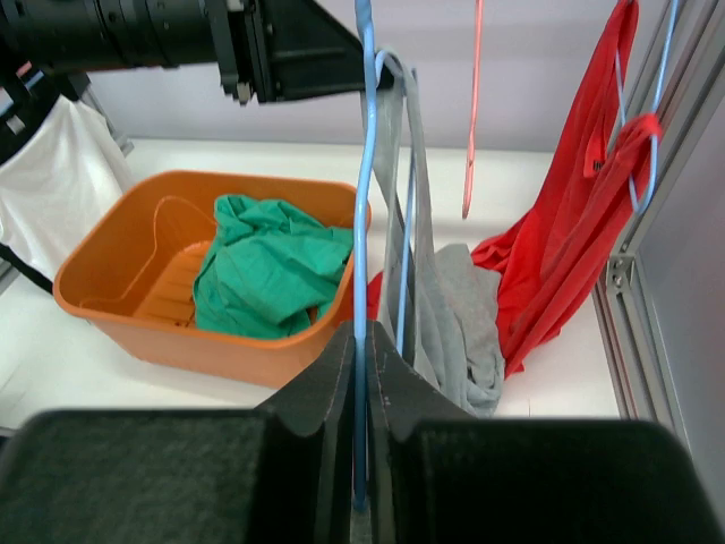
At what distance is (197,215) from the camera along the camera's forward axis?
0.742m

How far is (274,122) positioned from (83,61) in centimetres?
78.5

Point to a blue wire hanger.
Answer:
[364,204]

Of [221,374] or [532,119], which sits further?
[532,119]

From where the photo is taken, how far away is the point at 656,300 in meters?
0.650

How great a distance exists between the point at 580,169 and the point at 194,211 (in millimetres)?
586

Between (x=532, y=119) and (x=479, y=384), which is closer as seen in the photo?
(x=479, y=384)

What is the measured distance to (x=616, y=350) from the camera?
1.903ft

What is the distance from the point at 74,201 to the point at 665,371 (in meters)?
0.910

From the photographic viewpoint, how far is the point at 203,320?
24.89 inches

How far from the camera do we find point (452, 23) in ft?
2.539

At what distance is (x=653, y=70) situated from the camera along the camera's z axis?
0.744 m

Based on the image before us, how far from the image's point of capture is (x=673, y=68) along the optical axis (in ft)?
1.584

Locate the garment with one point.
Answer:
[448,306]

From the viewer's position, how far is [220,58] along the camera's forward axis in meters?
0.243

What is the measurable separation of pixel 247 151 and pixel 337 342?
969 mm

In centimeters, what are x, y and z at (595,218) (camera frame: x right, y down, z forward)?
(21.3, -5.5, 40.4)

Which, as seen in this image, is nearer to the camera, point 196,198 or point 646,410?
point 646,410

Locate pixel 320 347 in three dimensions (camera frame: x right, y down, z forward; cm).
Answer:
(-4.9, 7.8, 49.7)
